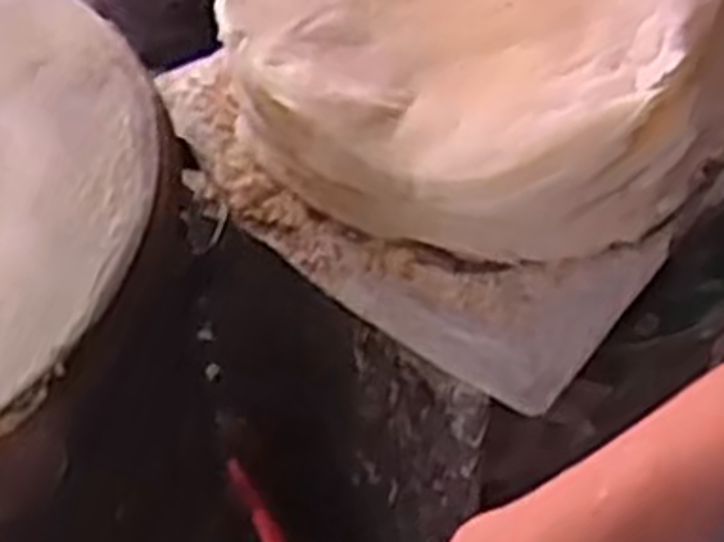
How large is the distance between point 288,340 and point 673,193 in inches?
14.12

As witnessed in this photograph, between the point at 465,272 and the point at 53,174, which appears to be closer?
the point at 53,174

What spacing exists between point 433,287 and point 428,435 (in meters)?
0.122

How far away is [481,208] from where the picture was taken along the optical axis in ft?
2.663

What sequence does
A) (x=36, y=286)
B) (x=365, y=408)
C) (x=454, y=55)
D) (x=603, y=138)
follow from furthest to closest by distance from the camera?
(x=365, y=408) → (x=454, y=55) → (x=603, y=138) → (x=36, y=286)

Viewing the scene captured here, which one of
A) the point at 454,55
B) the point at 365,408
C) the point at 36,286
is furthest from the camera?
the point at 365,408

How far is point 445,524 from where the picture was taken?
0.957 meters

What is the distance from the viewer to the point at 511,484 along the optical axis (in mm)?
1019

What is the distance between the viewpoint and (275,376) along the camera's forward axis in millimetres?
1112

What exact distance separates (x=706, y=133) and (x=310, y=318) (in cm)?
35.0

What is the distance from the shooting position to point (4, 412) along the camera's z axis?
57.7cm

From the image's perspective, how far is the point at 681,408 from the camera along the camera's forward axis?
0.430 metres

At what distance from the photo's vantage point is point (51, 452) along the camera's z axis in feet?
1.974

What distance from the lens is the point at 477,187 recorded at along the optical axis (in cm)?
80.0

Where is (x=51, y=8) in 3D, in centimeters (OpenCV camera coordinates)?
(-17.9, -15.2, 72.9)

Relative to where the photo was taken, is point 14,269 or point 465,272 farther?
point 465,272

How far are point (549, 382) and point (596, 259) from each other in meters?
0.102

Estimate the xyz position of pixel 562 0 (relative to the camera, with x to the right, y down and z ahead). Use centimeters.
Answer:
(14.5, -19.5, 89.0)

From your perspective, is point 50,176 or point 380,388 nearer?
point 50,176

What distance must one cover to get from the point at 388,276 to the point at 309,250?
2.43 inches

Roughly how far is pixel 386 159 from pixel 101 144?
0.731ft

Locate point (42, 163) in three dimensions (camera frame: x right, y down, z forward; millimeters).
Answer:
(-161, -55, 641)

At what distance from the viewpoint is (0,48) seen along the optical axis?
0.699 m
